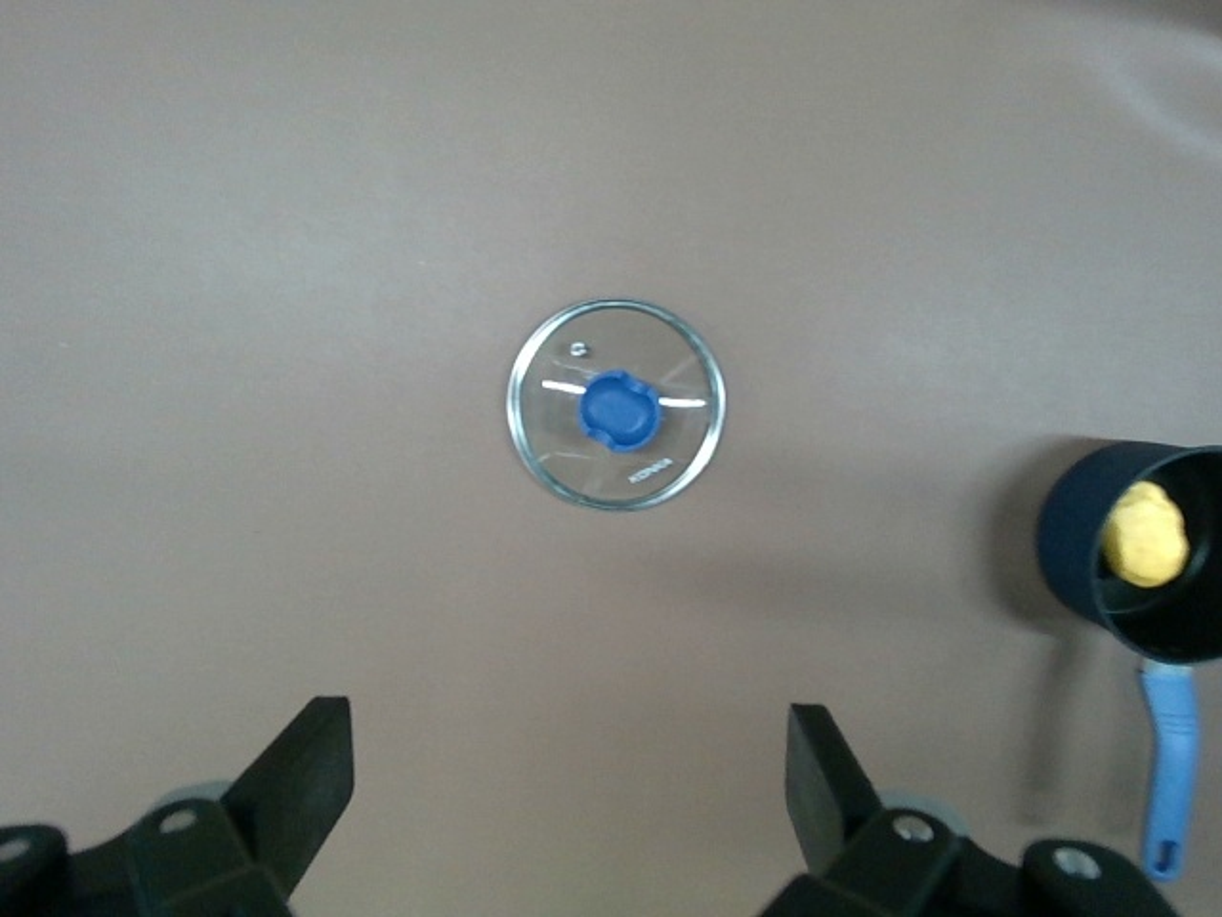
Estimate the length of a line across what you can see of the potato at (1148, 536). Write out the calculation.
True size ≈ 7.1 cm
Edges: (1113, 573), (1177, 508)
Size in the image = √((1177 - 1113)² + (573 - 508)²) = 91 px
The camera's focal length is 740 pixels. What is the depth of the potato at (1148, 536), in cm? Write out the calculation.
Distance = focal length · true size / size in the image = 740 · 7.1 / 91 = 57.7 cm
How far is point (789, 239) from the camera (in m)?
0.59
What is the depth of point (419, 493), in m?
0.60
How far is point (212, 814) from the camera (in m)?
0.11
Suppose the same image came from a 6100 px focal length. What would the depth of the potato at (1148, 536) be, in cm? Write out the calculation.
Distance = focal length · true size / size in the image = 6100 · 7.1 / 91 = 475.9 cm
